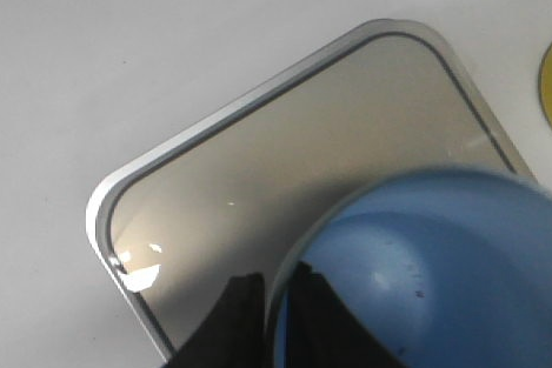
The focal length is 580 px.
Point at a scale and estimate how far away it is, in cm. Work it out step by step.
Pixel: (215, 205)
Endpoints: (107, 269), (474, 87)
Span in the image = √((474 − 107)² + (269 − 87)²) = 410 px
Physical span ≈ 14.0 cm
Distance = focal length × physical span ÷ span in the image = 580 × 14.0 ÷ 410 = 19.8 cm
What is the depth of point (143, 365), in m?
0.22
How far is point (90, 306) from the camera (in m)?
0.22
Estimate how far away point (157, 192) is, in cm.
19.0
